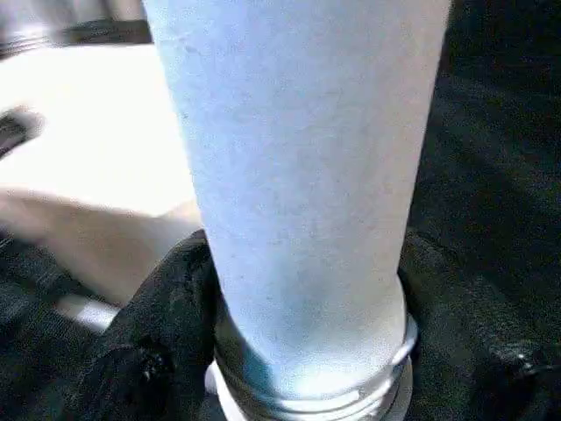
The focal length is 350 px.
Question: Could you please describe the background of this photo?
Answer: The background is blurred, with a bright, pale surface on the left and a dark area on the right.

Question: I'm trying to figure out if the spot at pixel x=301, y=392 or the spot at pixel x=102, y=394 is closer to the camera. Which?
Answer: the spot at pixel x=102, y=394

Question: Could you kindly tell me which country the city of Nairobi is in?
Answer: Kenya

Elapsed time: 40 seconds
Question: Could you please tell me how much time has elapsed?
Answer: 40 seconds

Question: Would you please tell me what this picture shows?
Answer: It shows a close-up of a pale, cylindrical object held between dark gripper fingers, with a blurry background behind it.

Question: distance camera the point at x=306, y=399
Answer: 0.077 m

